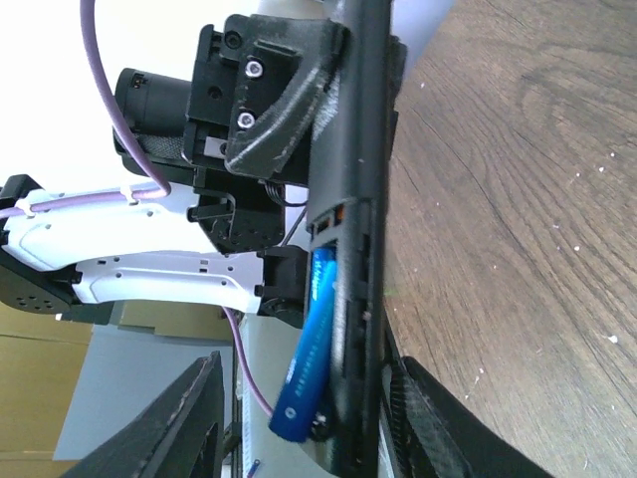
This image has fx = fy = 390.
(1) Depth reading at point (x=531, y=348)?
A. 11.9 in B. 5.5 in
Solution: A
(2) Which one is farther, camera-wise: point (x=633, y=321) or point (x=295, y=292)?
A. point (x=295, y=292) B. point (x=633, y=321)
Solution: A
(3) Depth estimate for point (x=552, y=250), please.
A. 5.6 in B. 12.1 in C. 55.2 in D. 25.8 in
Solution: B
